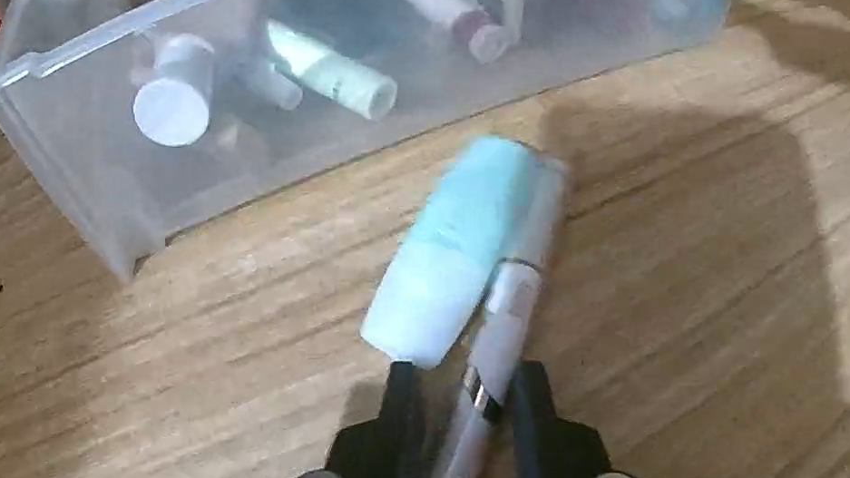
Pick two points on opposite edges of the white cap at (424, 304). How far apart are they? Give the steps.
Actual size ≈ 2.3 cm
Endpoints: (380, 284), (466, 324)
Size in pixels = √((466 − 380)² + (324 − 284)²) = 95 px
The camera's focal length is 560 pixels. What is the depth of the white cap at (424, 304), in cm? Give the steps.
Depth = focal length × actual size ÷ size in pixels = 560 × 2.3 ÷ 95 = 13.6 cm
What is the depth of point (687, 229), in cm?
16.0
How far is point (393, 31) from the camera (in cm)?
13.9
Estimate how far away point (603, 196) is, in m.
0.167
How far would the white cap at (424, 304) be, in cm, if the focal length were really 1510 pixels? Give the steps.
Depth = focal length × actual size ÷ size in pixels = 1510 × 2.3 ÷ 95 = 36.6 cm
